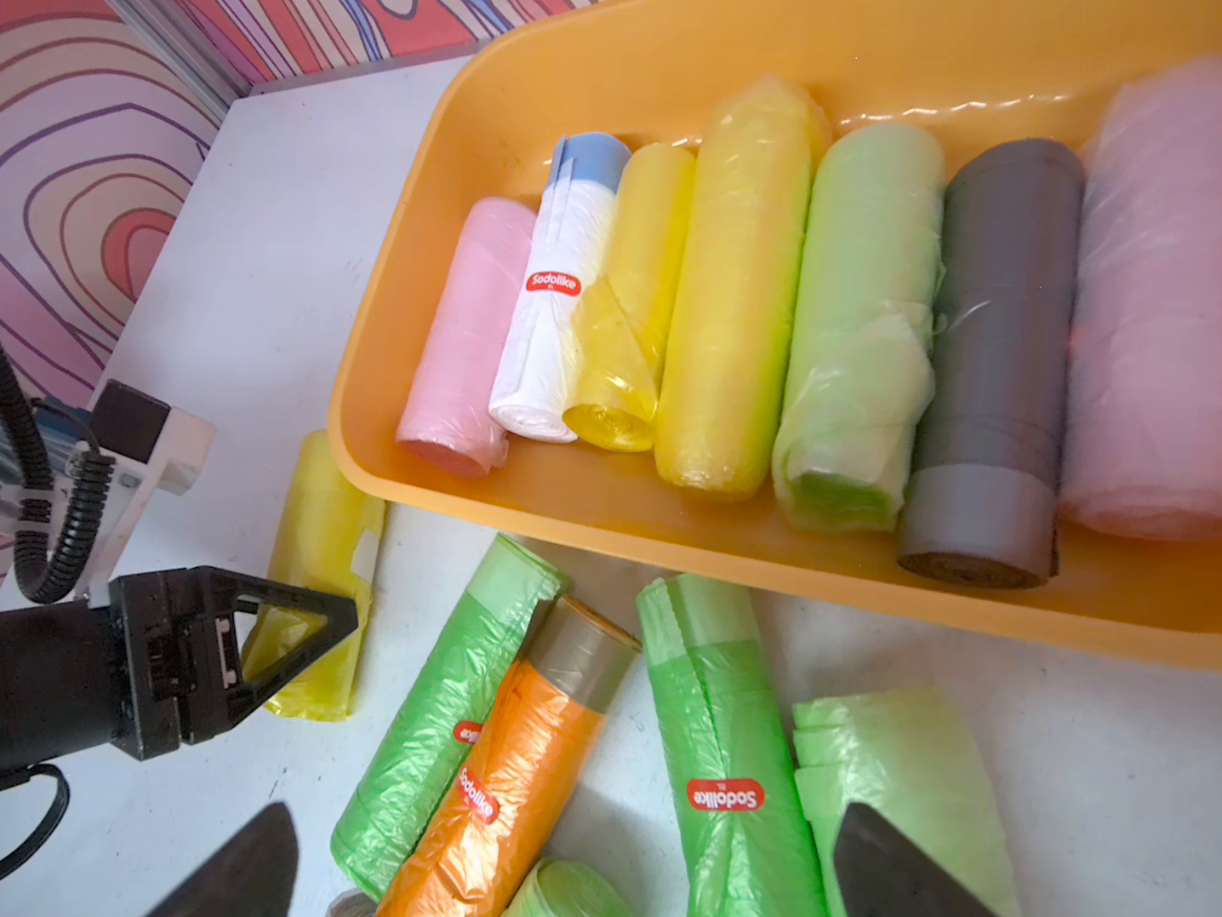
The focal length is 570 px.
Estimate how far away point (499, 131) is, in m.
0.337
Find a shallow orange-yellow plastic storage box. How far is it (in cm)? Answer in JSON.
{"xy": [991, 72], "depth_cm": 24.7}
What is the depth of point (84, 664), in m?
0.222
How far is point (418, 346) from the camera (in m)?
0.315
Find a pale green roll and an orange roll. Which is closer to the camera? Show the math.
Pale green roll: pixel (860, 342), depth ~ 20.0 cm
Orange roll: pixel (447, 899), depth ~ 22.1 cm
Compare the depths: 20.0 < 22.1
Answer: pale green roll
